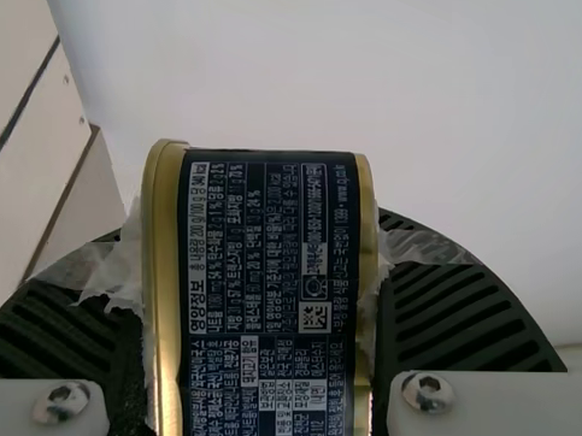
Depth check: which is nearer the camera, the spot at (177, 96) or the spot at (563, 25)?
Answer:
spot at (563, 25)
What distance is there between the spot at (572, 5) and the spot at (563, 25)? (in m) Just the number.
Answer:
0.025
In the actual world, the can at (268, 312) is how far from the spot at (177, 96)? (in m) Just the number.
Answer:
0.652
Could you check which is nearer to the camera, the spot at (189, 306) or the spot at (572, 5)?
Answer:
spot at (189, 306)
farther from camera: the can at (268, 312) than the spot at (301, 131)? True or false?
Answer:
false
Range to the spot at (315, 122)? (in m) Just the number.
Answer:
0.712
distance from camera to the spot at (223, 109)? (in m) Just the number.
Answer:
0.711
